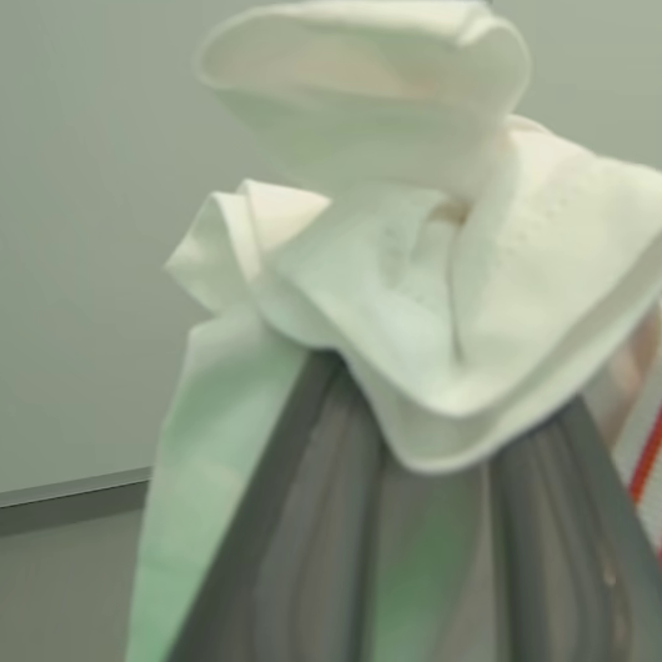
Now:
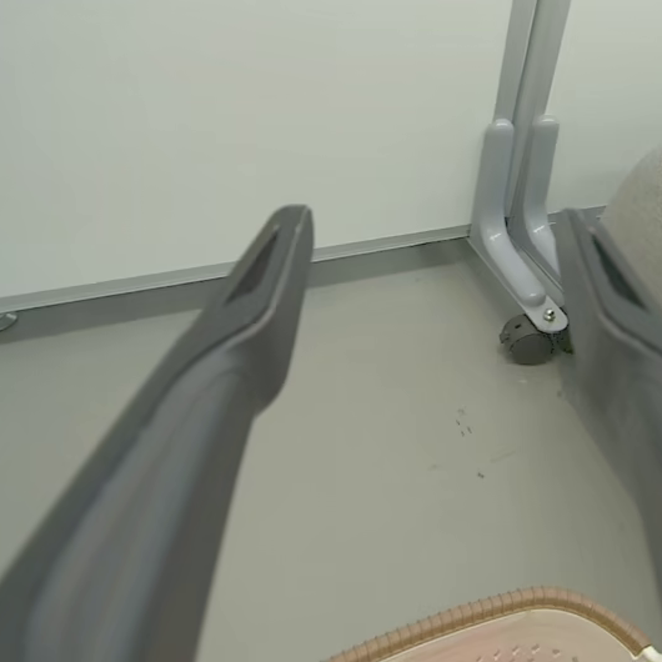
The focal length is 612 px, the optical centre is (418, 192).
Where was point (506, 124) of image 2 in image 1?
hidden
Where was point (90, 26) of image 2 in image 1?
[36, 263]
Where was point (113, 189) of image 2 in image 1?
[36, 401]
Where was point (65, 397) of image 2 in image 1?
out of view
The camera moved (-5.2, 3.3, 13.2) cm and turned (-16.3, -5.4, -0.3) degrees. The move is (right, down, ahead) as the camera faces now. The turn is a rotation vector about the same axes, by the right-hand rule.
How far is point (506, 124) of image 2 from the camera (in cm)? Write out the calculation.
Same point in image 1: hidden, so can't triangulate
Depth ≈ 76.4 cm
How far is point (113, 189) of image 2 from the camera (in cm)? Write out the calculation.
Same point in image 1: (36, 401)
Lens distortion: too large to triangulate
Depth ≈ 61.7 cm
